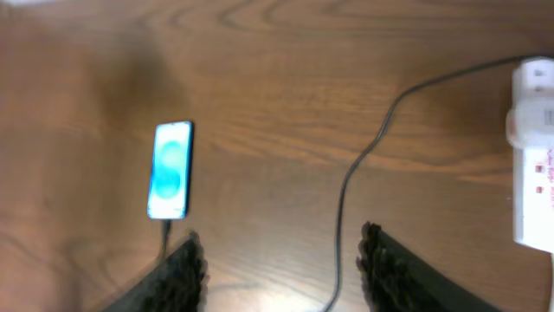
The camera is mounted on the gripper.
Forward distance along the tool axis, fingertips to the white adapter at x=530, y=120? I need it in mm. 194 mm ahead.
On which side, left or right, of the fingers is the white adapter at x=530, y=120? I'd say right.
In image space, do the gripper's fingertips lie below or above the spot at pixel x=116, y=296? In the shot, the gripper's fingertips are above the spot at pixel x=116, y=296.
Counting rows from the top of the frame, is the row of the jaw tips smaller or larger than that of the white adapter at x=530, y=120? The row number is larger for the jaw tips.
